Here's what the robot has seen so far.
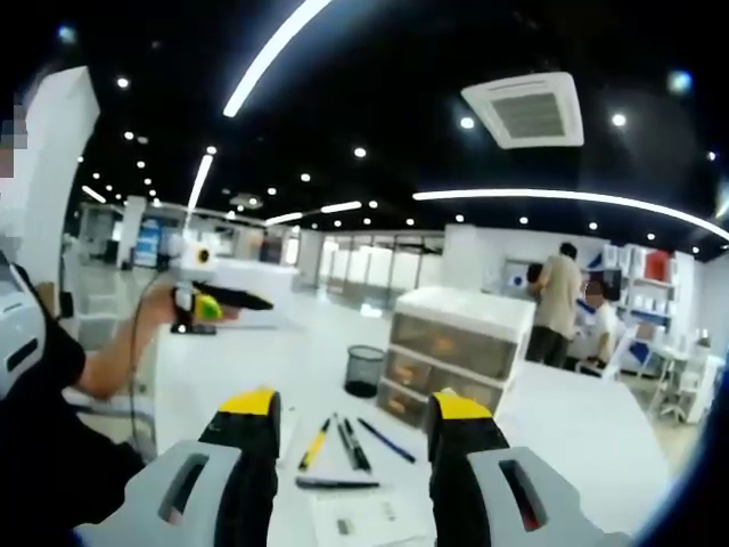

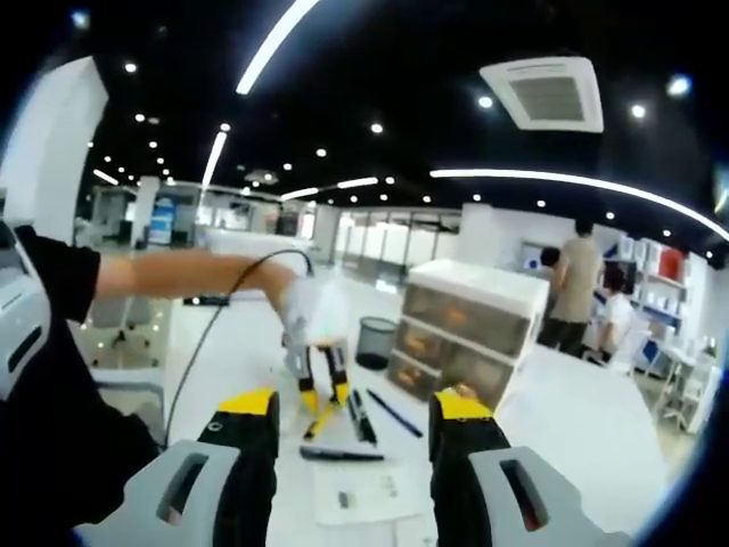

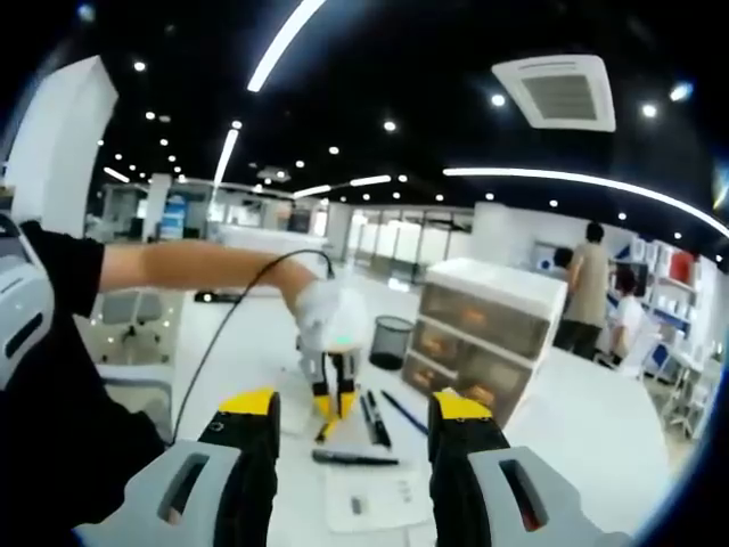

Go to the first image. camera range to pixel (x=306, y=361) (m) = 0.6
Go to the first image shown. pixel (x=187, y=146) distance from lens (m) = 2.7
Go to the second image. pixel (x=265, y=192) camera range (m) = 5.0
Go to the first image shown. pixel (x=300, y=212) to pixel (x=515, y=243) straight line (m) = 4.7
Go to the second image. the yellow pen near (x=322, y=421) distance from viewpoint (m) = 0.3
